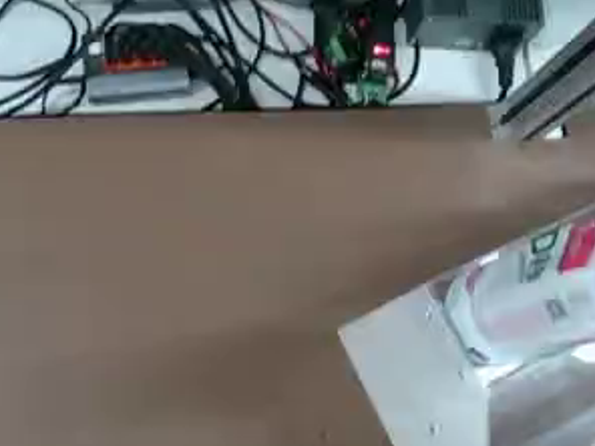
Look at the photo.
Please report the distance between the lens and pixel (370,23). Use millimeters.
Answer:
779mm
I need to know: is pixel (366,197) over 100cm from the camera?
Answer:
no
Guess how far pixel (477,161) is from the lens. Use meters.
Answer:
0.77m
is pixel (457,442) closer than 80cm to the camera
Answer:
yes
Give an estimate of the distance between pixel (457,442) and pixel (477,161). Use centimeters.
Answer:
31cm
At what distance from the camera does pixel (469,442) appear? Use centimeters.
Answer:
53cm
